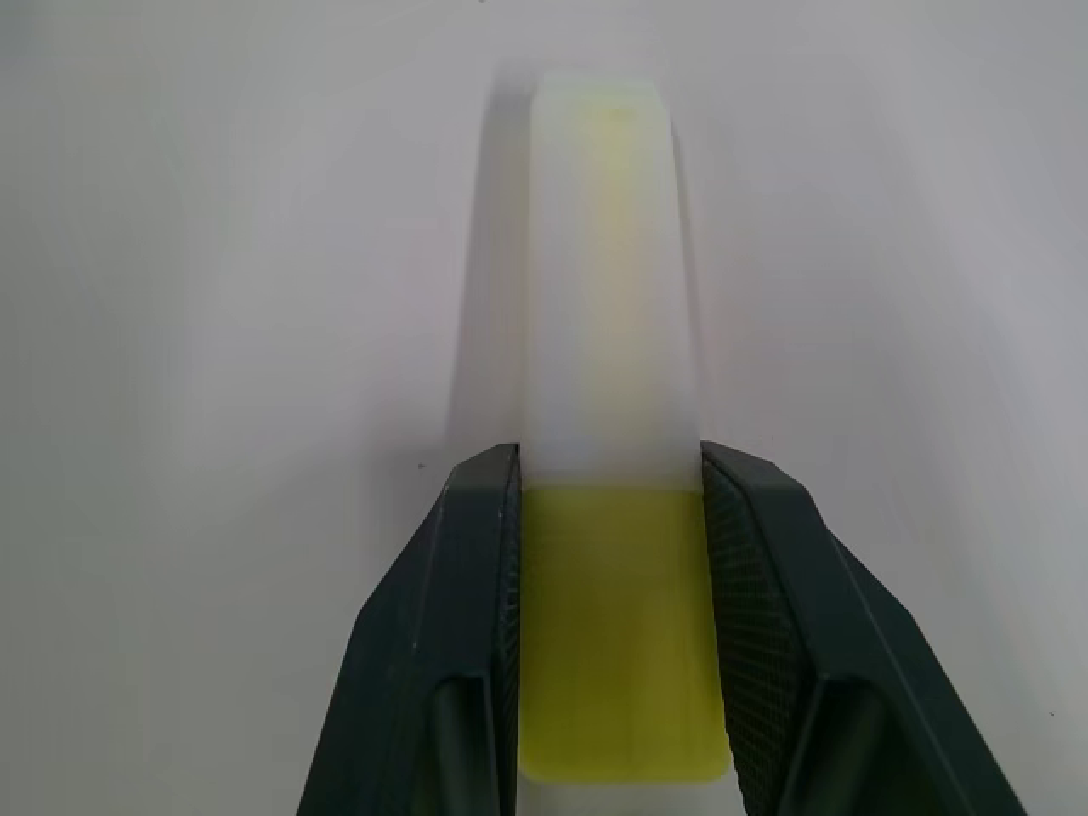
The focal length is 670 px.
> Let me know the depth of the highlighter at 599,340. (Unit: inches)
Looks like 3.8 inches.
> How much jaw opening does the highlighter at 599,340 require (inches)?
It measures about 0.9 inches.
